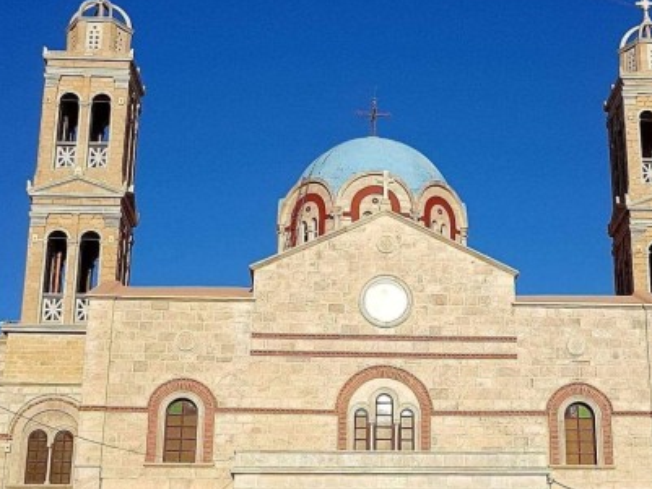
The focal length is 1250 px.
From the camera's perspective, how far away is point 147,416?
31.9 meters

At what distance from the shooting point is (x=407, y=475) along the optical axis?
97.5 feet

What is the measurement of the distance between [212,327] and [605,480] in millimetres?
10803

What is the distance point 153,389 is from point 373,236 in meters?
6.98

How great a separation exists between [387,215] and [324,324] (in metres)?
3.51

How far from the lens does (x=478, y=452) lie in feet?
98.6

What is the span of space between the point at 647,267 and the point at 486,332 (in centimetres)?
683

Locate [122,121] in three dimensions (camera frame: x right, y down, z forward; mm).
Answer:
(-6118, -3728, 38177)

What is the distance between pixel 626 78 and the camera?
38.8 m

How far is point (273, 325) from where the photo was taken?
32637mm

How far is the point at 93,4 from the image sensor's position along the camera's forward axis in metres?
40.1

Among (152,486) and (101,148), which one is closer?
(152,486)

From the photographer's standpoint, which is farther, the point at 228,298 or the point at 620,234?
the point at 620,234

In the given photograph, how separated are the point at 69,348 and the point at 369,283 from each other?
8515 mm

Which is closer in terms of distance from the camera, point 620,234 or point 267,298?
point 267,298

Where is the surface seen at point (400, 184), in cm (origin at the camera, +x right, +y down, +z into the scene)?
(264, -213, 4422)

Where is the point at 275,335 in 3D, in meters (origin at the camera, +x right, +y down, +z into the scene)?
(-1.30, 2.35, 32.51)

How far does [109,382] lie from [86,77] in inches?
433

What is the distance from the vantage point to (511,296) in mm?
33042

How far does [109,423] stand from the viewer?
105 ft

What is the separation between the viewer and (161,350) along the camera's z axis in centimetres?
3252
